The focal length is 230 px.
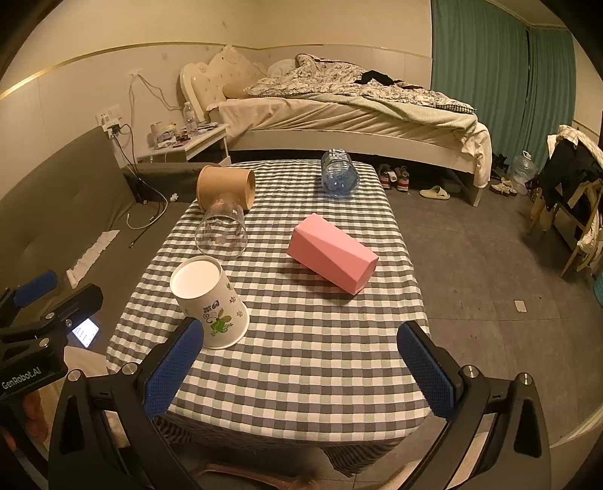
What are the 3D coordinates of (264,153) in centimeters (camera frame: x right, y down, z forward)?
(-28.3, -75.0, 163.7)

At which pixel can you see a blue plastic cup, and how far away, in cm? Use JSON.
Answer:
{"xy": [338, 175], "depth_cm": 40.6}

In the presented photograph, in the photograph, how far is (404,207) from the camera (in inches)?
52.40

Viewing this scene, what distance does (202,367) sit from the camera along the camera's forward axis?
0.206 meters

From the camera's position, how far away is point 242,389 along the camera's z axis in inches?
7.51

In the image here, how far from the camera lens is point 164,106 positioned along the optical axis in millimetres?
1081

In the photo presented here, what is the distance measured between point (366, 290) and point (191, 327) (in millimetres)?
224

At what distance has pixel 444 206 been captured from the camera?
4.392 feet

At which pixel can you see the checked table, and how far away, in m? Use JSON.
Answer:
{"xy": [302, 362], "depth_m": 0.213}

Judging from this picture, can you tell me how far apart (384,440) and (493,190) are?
2.341 meters

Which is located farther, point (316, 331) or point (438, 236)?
point (438, 236)

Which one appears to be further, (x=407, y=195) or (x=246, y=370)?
(x=407, y=195)

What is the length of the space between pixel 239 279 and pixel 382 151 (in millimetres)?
1335

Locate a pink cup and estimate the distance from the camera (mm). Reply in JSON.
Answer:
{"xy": [331, 254], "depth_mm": 252}

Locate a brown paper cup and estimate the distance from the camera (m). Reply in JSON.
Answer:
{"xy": [226, 187], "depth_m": 0.360}

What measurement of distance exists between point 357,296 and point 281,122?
138.3 centimetres

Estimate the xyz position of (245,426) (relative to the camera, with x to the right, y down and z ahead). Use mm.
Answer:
(-51, 158, 163)

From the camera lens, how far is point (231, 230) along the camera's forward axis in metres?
0.368

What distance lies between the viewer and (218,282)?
0.631 feet

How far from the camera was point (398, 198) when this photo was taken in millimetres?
1402

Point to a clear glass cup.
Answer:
(222, 232)

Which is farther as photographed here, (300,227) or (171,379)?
(300,227)
